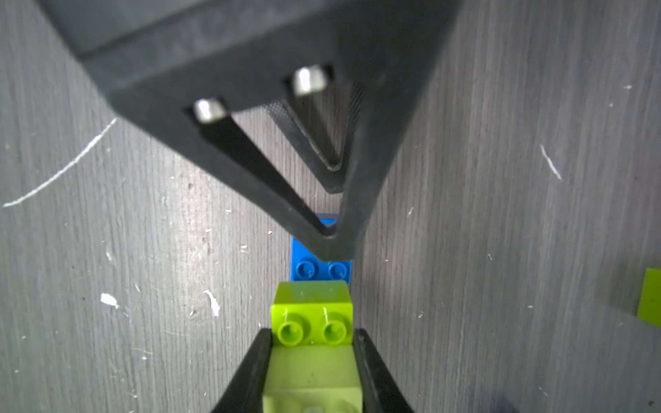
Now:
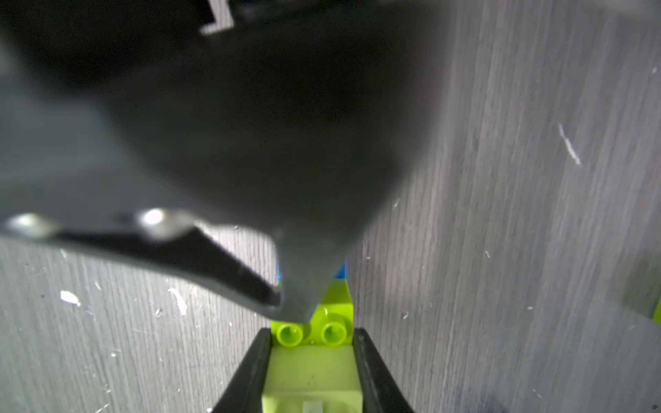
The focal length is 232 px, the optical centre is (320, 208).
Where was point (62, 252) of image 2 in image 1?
[108, 255]
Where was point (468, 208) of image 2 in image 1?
[471, 215]
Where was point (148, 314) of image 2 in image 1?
[182, 316]
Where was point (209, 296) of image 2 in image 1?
[241, 298]
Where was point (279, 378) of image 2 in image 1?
moved
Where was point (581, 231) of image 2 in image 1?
[567, 236]
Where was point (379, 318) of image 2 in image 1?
[397, 317]
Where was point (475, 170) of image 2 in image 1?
[476, 183]
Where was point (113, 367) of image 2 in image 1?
[143, 371]
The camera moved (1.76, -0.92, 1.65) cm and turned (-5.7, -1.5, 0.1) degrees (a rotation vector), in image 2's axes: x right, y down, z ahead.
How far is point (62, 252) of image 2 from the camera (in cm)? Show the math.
Same point in image 1: (108, 255)
Lens distortion: small
With the camera's turn undone = (108, 255) rotated by (5.7, 1.5, -0.1) degrees = (122, 231)
Parallax in x = 122 - 62 = 60 px
Pixels from centre = 122 - 320 = -198 px
Depth = (focal length * move right - pixels from centre * move ahead) / parallax = (232 * 1.76 - (-198) * 1.65) / 60 = (408.32 - (-326.7)) / 60 = 735.02 / 60 = 12.3 cm
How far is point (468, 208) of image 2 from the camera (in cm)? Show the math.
Same point in image 1: (471, 215)
Lens distortion: small
With the camera's turn undone = (471, 215) rotated by (5.7, 1.5, -0.1) degrees = (480, 192)
Parallax in y = 192 - 208 = -16 px
Pixels from centre = 192 - 208 = -16 px
Depth = (focal length * move down - pixels from centre * move ahead) / parallax = (232 * (-0.92) - (-16) * 1.65) / (-16) = (-213.44 - (-26.4)) / (-16) = -187.04 / (-16) = 11.7 cm
